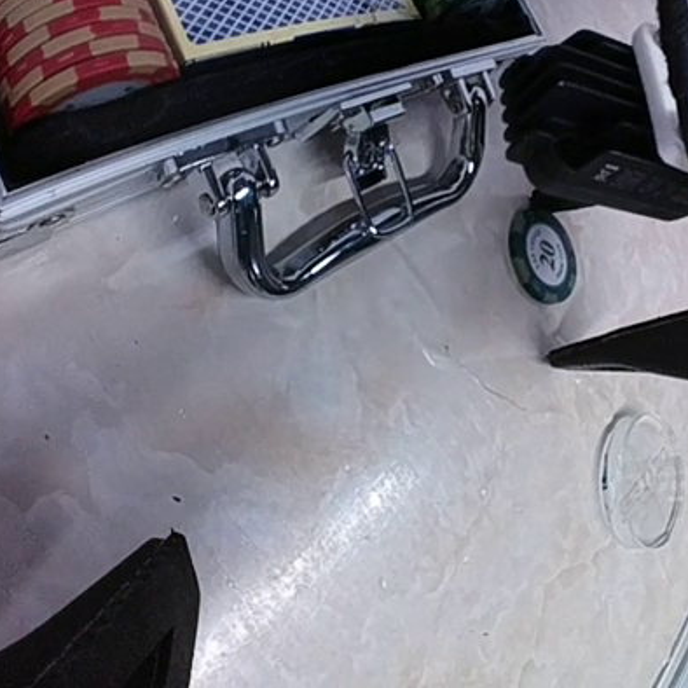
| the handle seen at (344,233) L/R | left |
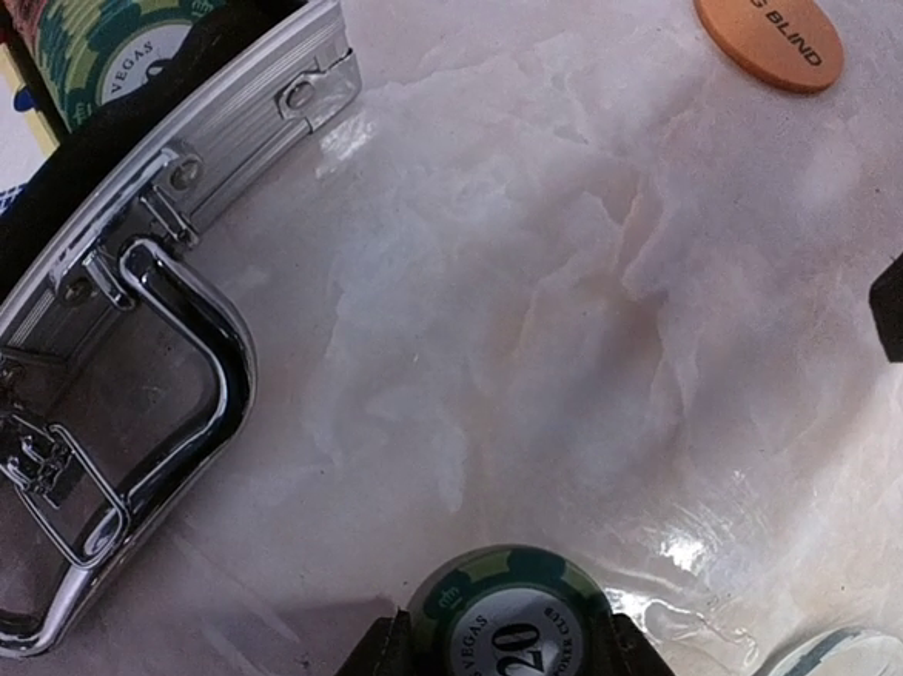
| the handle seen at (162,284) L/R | left |
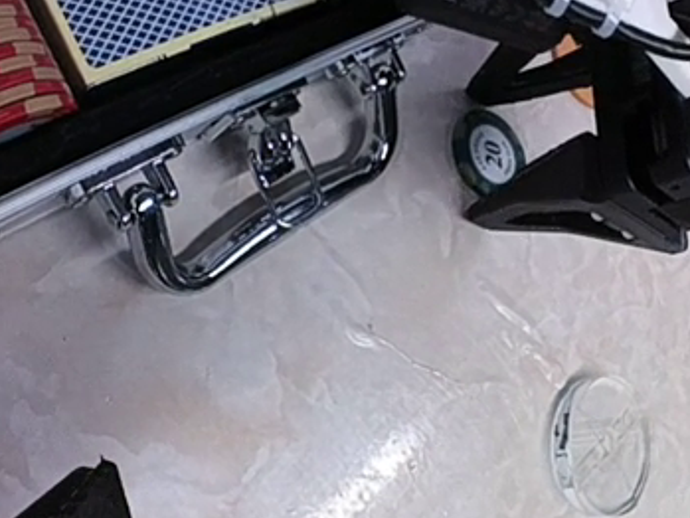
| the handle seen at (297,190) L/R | left |
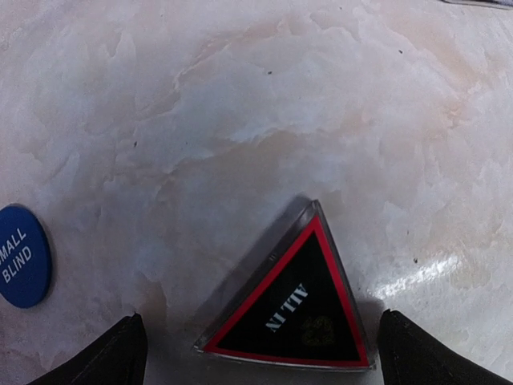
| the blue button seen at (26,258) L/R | left |
